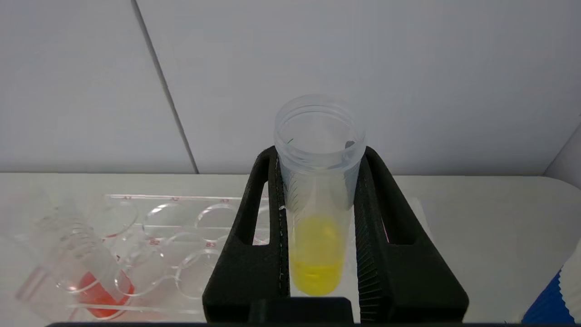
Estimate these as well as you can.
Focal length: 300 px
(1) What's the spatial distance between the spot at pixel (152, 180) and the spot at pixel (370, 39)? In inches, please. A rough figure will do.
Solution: 11
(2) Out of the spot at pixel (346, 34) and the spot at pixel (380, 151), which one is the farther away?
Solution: spot at pixel (380, 151)
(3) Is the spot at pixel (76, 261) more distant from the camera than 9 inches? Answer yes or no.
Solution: No
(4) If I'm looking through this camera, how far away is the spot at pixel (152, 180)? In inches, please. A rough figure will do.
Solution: 13
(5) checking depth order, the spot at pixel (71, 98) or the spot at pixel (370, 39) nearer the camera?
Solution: spot at pixel (370, 39)
